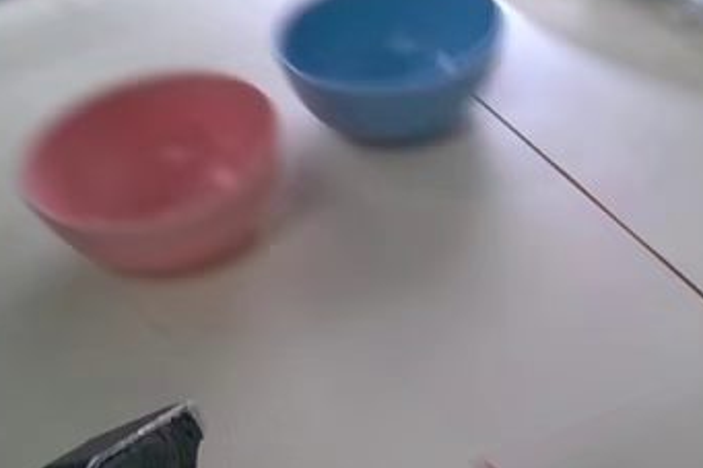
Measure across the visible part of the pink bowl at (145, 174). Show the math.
Physical span: about 13.1 cm
Opposite edges: (23, 174), (275, 174)
Span in the image = 275 - 23 = 252 px
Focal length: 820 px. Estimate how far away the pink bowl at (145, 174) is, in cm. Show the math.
Distance from the camera = focal length * physical span / span in the image = 820 * 13.1 / 252 = 42.6 cm
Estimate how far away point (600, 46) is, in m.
0.53
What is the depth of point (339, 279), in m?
0.39
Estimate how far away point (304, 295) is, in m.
0.38
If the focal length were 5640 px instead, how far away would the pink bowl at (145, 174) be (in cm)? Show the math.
Distance from the camera = focal length * physical span / span in the image = 5640 * 13.1 / 252 = 293.2 cm
